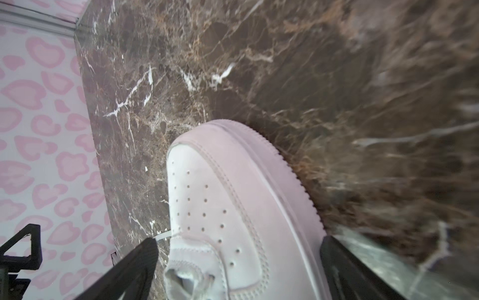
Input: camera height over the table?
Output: 110 mm
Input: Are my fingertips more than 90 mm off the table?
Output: Nope
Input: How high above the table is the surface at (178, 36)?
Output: 0 mm
